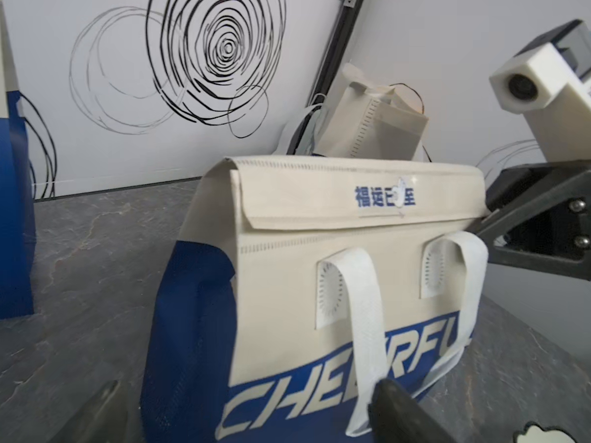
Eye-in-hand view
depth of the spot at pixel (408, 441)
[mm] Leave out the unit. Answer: 80
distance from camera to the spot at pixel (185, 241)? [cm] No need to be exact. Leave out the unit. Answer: 16
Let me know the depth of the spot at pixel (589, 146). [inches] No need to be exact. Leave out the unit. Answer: 9
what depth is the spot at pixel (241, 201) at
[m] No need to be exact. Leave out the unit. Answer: 0.13
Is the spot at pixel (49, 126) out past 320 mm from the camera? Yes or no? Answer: Yes.
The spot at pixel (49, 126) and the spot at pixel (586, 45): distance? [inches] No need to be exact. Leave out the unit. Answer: 23
